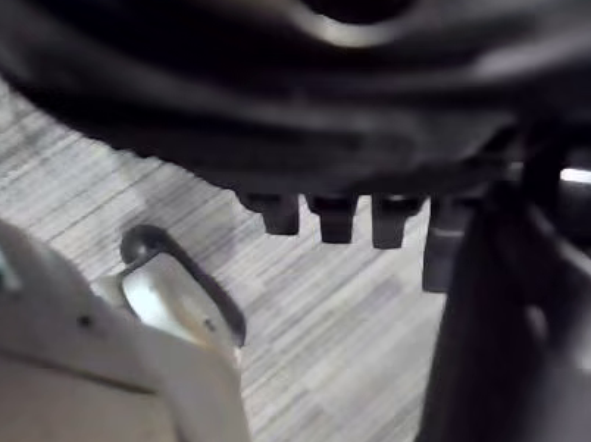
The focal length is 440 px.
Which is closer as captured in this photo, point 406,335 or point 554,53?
point 554,53

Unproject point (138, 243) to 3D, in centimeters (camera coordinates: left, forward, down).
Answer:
(18.5, 56.7, 3.0)

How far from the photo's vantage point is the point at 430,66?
43mm

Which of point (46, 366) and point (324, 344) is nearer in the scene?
point (46, 366)

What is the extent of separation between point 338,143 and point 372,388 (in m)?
0.678

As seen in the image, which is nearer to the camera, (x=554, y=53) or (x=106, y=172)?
(x=554, y=53)

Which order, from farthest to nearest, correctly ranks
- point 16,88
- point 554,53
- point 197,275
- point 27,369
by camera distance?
point 197,275, point 27,369, point 16,88, point 554,53

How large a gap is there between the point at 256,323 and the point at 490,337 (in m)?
0.589

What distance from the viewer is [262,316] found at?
24.18 inches

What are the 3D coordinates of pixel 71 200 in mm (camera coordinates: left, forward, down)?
(258, 573, -20)

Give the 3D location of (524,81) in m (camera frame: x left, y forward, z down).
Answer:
(-0.022, 0.041, -0.013)

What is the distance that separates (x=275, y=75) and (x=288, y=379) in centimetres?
63.4

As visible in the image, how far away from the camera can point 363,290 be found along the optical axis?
63.5cm

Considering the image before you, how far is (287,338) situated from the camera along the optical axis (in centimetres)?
62.4

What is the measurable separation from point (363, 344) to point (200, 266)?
0.861 feet

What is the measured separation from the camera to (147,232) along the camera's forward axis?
22.49 inches

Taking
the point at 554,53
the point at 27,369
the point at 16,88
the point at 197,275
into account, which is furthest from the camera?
the point at 197,275

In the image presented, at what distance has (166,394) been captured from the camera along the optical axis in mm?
132

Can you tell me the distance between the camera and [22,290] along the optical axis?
105mm

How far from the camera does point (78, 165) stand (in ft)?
1.872

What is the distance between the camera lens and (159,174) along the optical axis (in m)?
0.579

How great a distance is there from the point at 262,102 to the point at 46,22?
0.022 m

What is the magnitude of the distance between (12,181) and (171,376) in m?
0.516
